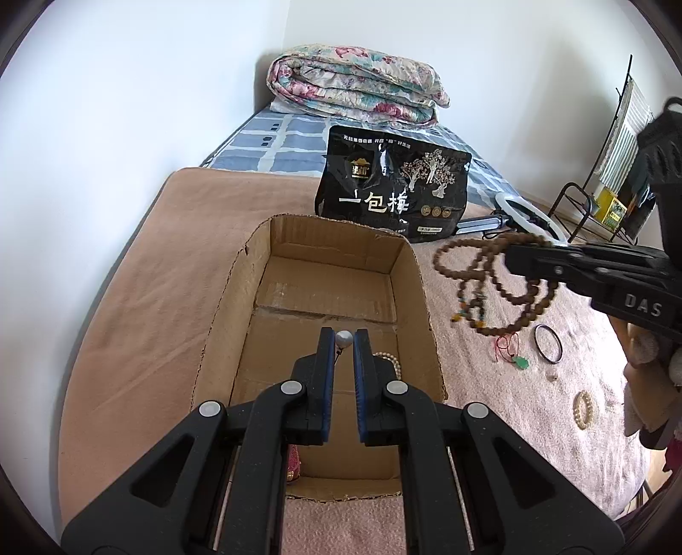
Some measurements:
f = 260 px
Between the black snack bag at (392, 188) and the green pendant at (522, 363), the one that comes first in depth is the green pendant.
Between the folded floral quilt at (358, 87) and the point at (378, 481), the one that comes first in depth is the point at (378, 481).
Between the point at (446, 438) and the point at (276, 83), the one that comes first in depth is the point at (446, 438).
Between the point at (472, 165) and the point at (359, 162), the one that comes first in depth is the point at (359, 162).
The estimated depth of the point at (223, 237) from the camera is 33 cm.
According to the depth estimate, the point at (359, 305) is 29 cm from the camera.
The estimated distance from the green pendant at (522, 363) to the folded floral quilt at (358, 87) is 102 cm.
